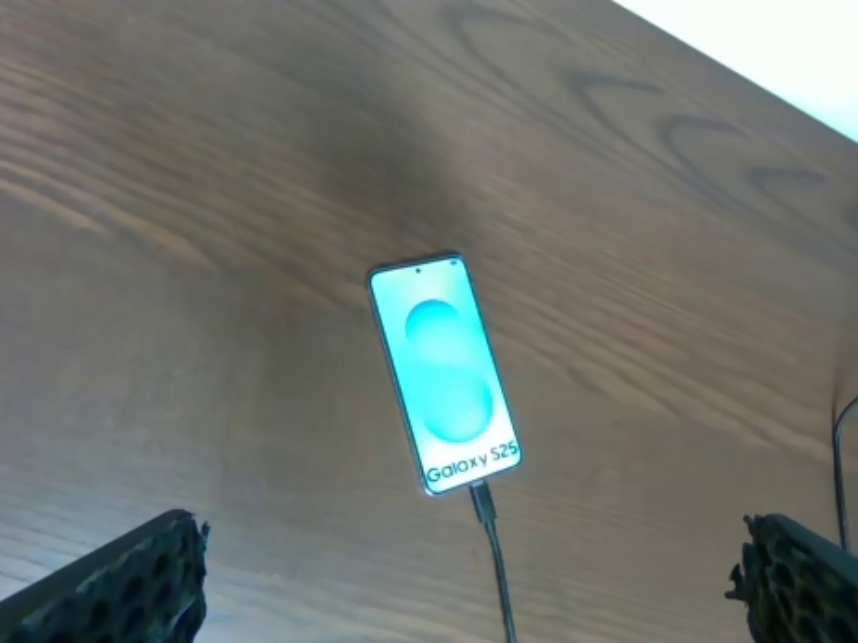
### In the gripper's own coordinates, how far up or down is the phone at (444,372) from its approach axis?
12.0 cm down

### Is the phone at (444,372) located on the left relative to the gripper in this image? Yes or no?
yes

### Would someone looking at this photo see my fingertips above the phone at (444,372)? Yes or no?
no

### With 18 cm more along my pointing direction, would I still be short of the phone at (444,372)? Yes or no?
yes

